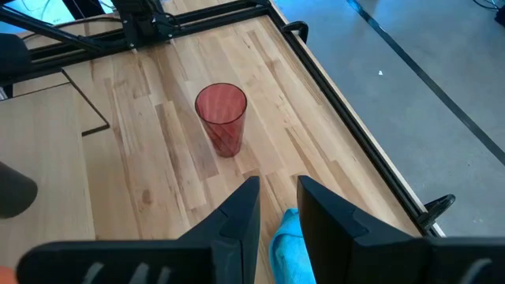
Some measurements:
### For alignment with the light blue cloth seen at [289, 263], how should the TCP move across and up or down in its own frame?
right by 4.3 centimeters / down by 28.1 centimeters

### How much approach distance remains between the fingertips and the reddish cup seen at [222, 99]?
38.5 centimeters

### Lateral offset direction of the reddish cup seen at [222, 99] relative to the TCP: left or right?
left

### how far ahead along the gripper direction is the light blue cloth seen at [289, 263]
23.3 centimeters

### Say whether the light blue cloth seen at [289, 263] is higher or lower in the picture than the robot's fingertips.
lower

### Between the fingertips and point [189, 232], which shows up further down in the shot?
point [189, 232]

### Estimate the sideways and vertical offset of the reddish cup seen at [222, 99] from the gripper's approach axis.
left by 7.7 centimeters / down by 3.8 centimeters

